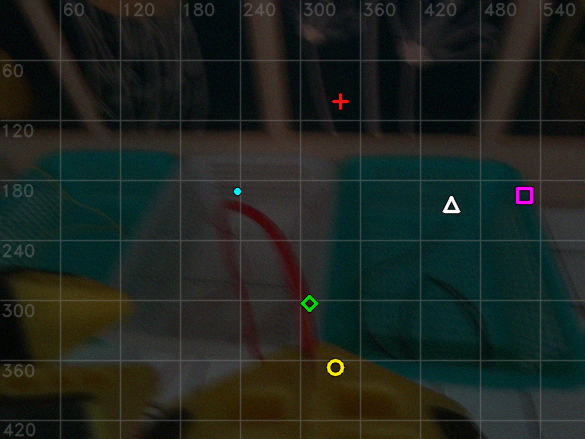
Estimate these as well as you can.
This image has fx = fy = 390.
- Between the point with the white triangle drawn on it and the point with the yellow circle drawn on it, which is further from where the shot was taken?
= point with the white triangle drawn on it
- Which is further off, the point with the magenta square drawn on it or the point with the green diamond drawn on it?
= point with the magenta square drawn on it
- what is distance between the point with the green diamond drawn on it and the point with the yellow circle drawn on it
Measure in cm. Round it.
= 36
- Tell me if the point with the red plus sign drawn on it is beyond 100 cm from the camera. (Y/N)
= N.
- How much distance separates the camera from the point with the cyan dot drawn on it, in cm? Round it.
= 68
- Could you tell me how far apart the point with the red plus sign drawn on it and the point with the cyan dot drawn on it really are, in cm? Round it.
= 23
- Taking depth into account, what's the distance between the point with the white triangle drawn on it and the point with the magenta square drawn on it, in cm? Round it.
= 12
